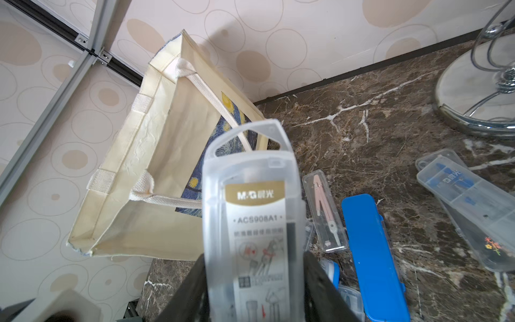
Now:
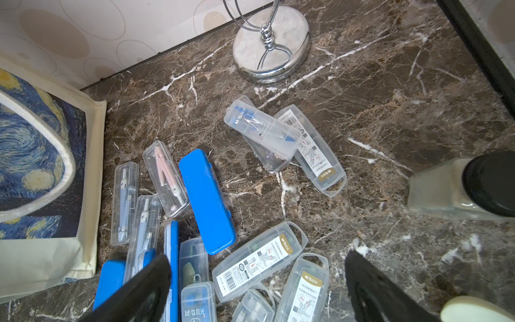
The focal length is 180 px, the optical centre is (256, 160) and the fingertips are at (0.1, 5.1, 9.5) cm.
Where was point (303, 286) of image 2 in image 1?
out of view
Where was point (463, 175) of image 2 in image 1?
out of view
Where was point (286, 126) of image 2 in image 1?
out of view
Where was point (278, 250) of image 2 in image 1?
out of view
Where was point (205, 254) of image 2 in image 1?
[361, 314]
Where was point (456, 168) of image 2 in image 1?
out of view
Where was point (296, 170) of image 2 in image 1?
out of view
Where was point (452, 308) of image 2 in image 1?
out of view
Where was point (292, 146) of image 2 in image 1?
out of view
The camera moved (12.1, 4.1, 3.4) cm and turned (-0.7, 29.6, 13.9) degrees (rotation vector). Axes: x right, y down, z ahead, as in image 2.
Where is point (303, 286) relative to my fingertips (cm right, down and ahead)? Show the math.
In image 1: out of view, so can't triangulate
Depth by eye ≈ 21.7 cm
Right of the camera ≈ 5.6 cm
Down from the camera ≈ 14.2 cm
From the fingertips = (right, down, depth) - fingertips = (5.6, 14.2, 21.7) - (0.1, 5.1, 9.5) = (5.5, 9.1, 12.2) cm
Would the fingertips close on that exact spot? no
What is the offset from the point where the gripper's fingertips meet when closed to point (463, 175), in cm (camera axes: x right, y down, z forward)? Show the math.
In image 1: out of view, so can't triangulate
Depth by eye ≈ 14.0 cm
Right of the camera = (x - centre x) · depth / focal length = (463 - 256) · 14.0 / 180 = 16.1 cm
Down from the camera = (y - centre y) · depth / focal length = (175 - 160) · 14.0 / 180 = 1.2 cm
From the fingertips = (right, down, depth) - fingertips = (16.1, 1.2, 14.0) - (0.1, 5.1, 9.5) = (16.0, -3.9, 4.5) cm
Would the fingertips close on that exact spot? no
